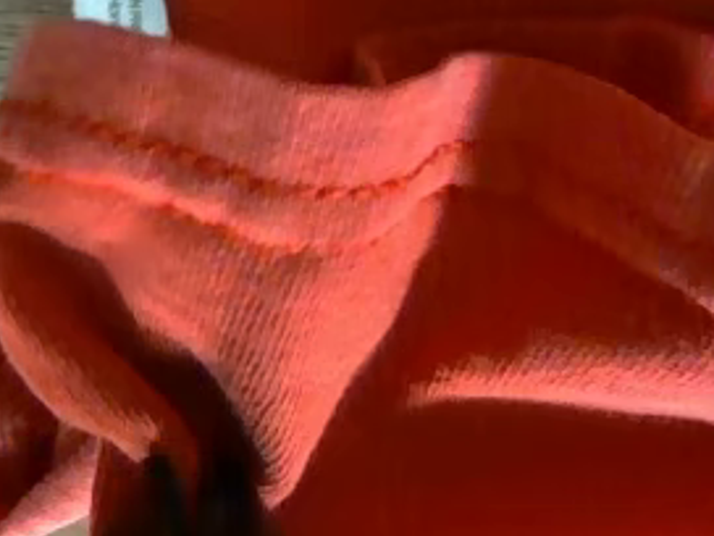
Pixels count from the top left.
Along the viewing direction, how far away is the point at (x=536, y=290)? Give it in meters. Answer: Close to 0.112 m.
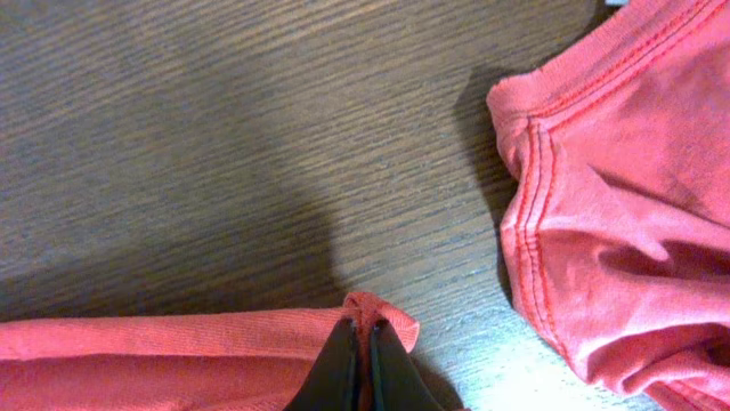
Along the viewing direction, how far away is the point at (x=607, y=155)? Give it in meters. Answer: Close to 0.134 m.
